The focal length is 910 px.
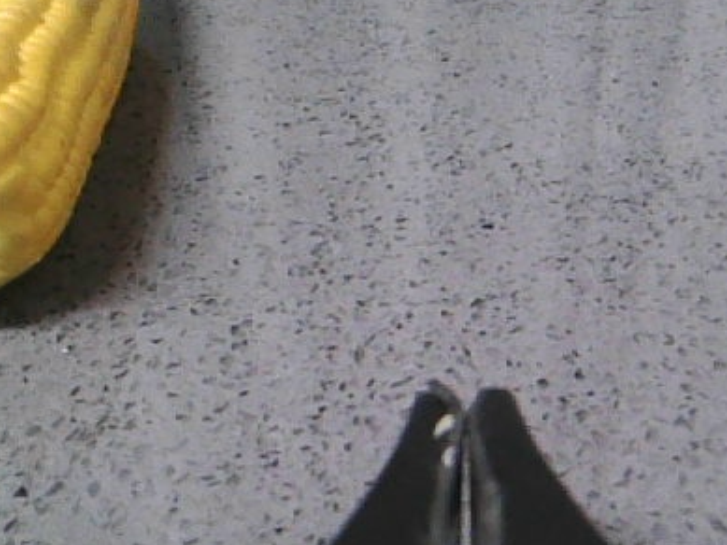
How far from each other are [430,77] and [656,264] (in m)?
0.10

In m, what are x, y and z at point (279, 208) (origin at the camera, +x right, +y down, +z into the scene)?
(-0.020, -0.016, 0.224)

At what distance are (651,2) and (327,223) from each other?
160 millimetres

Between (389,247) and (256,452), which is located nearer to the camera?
(256,452)

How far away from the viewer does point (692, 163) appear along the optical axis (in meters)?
0.23

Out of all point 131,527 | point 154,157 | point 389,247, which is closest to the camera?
point 131,527

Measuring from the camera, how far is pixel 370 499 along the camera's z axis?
9.0 cm

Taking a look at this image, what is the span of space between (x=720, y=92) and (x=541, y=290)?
10.5 cm

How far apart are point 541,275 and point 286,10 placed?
15.4 cm

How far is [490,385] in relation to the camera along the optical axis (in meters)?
0.18

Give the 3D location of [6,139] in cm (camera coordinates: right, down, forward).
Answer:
(-6.6, -2.5, 17.9)

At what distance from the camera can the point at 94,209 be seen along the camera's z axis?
0.745 ft

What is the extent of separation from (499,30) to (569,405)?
15.9cm

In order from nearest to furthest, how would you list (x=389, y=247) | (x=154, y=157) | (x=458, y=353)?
(x=458, y=353), (x=389, y=247), (x=154, y=157)

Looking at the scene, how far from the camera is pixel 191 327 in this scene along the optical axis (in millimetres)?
195

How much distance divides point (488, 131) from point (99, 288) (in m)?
0.11

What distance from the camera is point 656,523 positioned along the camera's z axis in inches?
6.03

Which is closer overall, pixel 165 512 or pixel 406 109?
pixel 165 512

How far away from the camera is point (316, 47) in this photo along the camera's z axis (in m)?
0.29

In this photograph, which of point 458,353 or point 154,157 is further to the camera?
point 154,157

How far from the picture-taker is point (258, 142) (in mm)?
246

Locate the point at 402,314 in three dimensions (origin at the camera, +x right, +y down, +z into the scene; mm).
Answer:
(8, 9, 194)

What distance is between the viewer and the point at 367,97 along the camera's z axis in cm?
26.2
